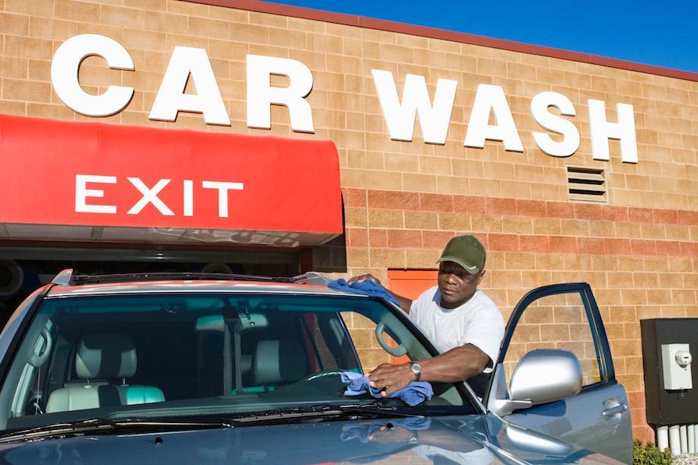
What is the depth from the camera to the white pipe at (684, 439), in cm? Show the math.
Opposite edges: (683, 425), (685, 453)
True size across the view ≈ 39.3 cm
Apparent size = √((685 − 683)² + (453 − 425)²) = 28 px
Focal length ≈ 820 px
Depth = focal length × true size ÷ apparent size = 820 × 39.3 ÷ 28 = 1150.9 cm
